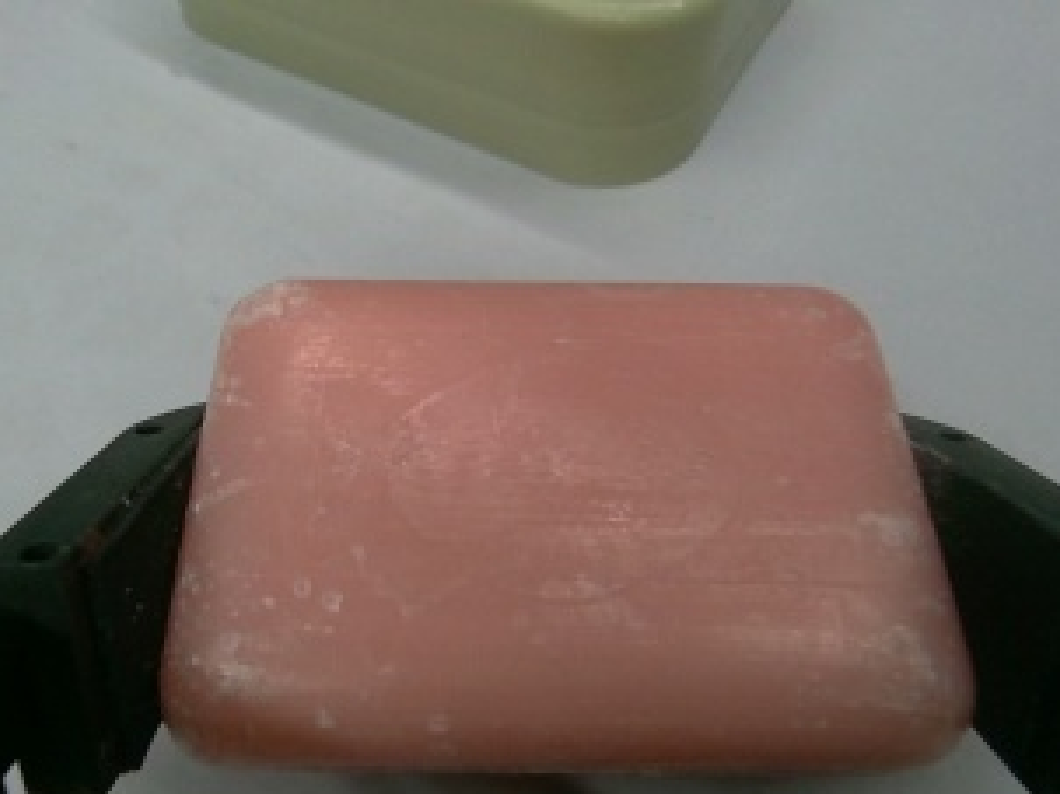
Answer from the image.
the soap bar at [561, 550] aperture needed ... 5.0cm
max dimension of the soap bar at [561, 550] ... 7.2cm
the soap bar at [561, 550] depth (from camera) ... 7.0cm
